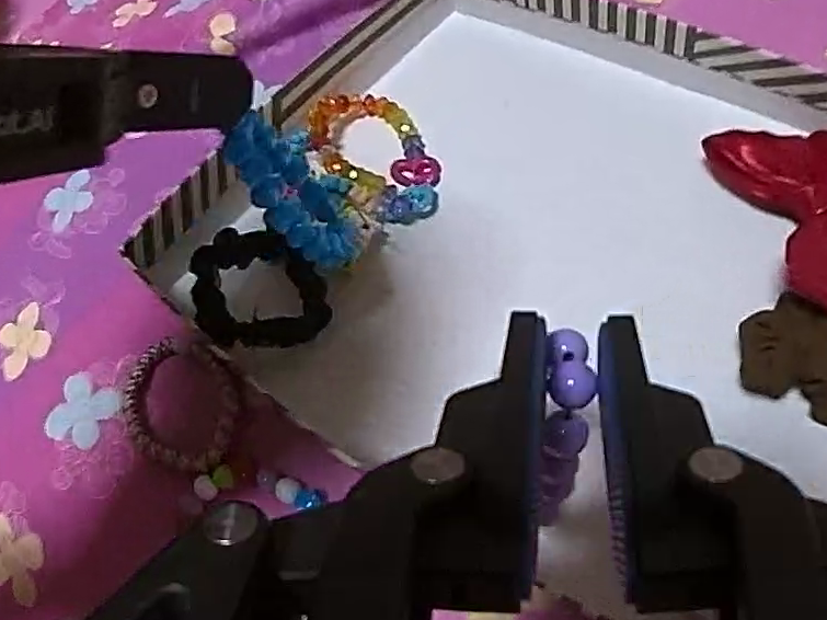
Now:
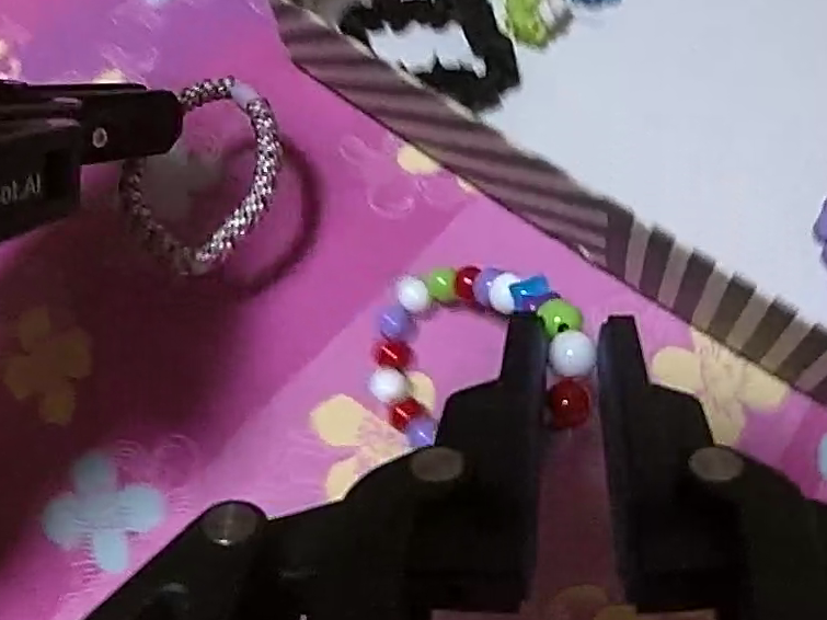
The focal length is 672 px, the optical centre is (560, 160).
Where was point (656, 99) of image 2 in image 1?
[455, 321]
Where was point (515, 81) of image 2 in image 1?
[328, 319]
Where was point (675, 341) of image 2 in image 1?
hidden
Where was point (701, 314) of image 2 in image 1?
hidden
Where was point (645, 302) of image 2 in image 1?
hidden
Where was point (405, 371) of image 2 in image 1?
hidden
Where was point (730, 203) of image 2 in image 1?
hidden
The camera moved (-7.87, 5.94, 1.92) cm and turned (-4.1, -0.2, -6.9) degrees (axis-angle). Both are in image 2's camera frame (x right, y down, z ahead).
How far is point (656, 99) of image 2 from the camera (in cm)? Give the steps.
Match in image 1: (455, 321)
Lens distortion: small
Corrected for the turn = (455, 321) rotated by (4.1, 0.2, 6.9) degrees = (443, 258)
Parallax in x = 443 - 656 = -213 px
Pixels from centre = 443 - 560 = -117 px
Depth = (focal length * move right - pixels from centre * move ahead) / parallax = (672 * (-7.87) - (-117) * 1.92) / (-213) = (-5288.64 - (-224.64)) / (-213) = -5064 / (-213) = 23.8 cm
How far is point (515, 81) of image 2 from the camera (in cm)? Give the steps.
Match in image 1: (328, 319)
Lens distortion: too large to triangulate
Estimated depth: about 23.0 cm
